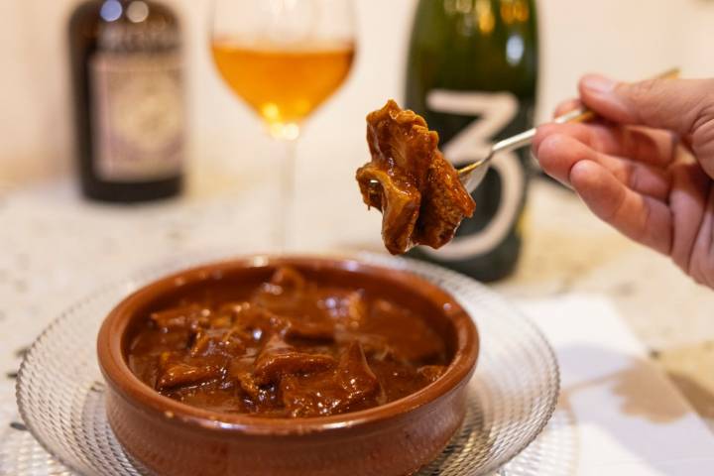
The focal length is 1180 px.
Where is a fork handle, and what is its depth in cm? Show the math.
Pixel: (560, 119)
Edges: (489, 155), (677, 69)
Size in pixels = √((677 − 489)² + (155 − 69)²) = 207 px
True size ≈ 9.2 cm
Distance = focal length × true size / size in pixels = 1180 × 9.2 / 207 = 52.4 cm
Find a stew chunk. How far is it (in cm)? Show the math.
Pixel: (411, 181)
Edges: (383, 108), (436, 247)
Size in pixels = √((436 − 383)² + (247 − 108)²) = 149 px
True size ≈ 5.9 cm
Distance = focal length × true size / size in pixels = 1180 × 5.9 / 149 = 46.7 cm
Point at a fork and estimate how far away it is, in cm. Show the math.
Pixel: (525, 139)
Edges: (459, 177), (675, 67)
Size in pixels = √((675 − 459)² + (177 − 67)²) = 242 px
True size ≈ 10.7 cm
Distance = focal length × true size / size in pixels = 1180 × 10.7 / 242 = 52.2 cm
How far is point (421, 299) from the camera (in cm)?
53.0
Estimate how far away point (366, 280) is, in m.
0.553
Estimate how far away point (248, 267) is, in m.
0.552
